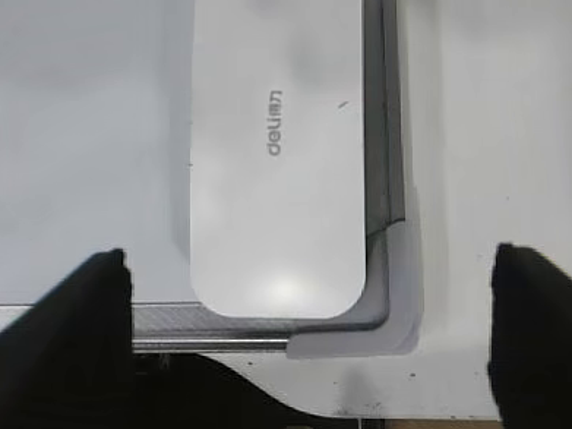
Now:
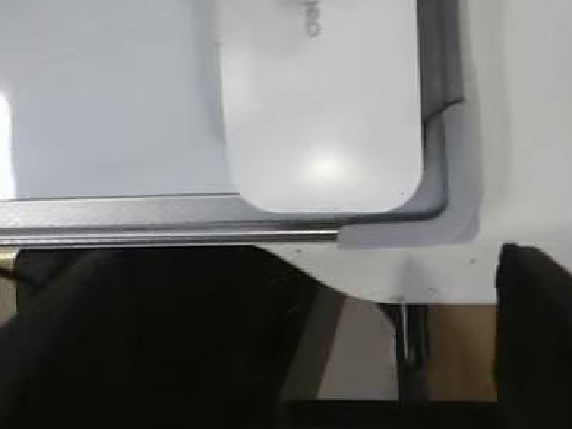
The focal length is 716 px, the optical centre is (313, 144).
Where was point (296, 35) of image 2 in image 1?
[258, 154]
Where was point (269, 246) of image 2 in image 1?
[223, 357]
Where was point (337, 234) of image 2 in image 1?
[286, 343]
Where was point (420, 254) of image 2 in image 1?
[364, 365]
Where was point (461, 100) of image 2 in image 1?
[403, 218]
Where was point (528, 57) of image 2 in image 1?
[461, 185]
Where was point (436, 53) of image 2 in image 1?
[380, 176]
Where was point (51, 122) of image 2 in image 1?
[15, 229]
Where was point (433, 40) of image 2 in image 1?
[378, 165]
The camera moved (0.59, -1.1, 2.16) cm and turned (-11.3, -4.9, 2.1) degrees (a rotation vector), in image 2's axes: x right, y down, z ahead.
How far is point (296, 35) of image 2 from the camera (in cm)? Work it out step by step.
Same point in image 1: (258, 154)
Lens distortion: small
Corrected for the turn = (258, 154) rotated by (11.3, 4.9, -2.1) degrees = (317, 12)
Disparity in y = 12 - 35 = -23 px
Pixels from centre = 12 - 144 = -132 px
Depth = (focal length * move down - pixels from centre * move ahead) / disparity = (716 * (-1.1) - (-132) * 2.16) / (-23) = (-787.6 - (-285.12)) / (-23) = -502.48 / (-23) = 21.8 cm
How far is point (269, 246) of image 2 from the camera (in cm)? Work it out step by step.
Same point in image 1: (223, 357)
Lens distortion: small
Corrected for the turn = (223, 357) rotated by (11.3, 4.9, -2.1) degrees = (292, 211)
Disparity in y = 211 - 246 = -35 px
Pixels from centre = 211 - 144 = 67 px
Depth = (focal length * move down - pixels from centre * move ahead) / disparity = (716 * (-1.1) - 67 * 2.16) / (-35) = (-787.6 - 144.72) / (-35) = -932.32 / (-35) = 26.6 cm
